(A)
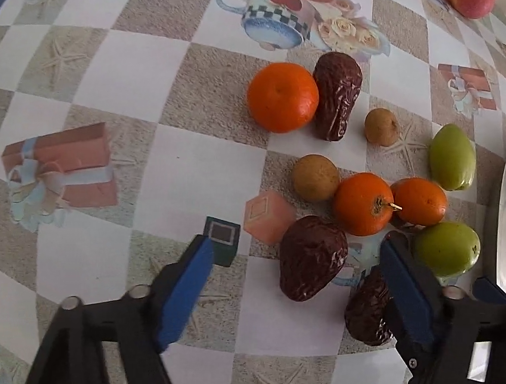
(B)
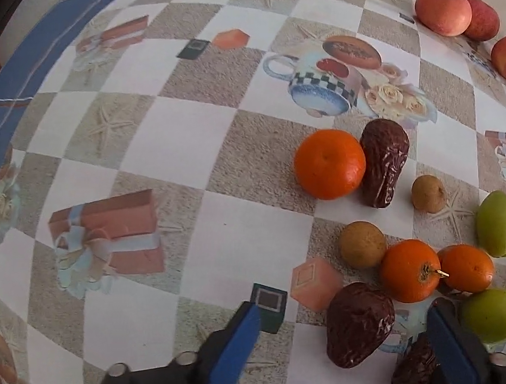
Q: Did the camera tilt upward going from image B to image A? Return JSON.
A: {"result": "no"}
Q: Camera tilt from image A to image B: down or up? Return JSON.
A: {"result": "up"}
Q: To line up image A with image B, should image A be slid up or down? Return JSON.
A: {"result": "down"}
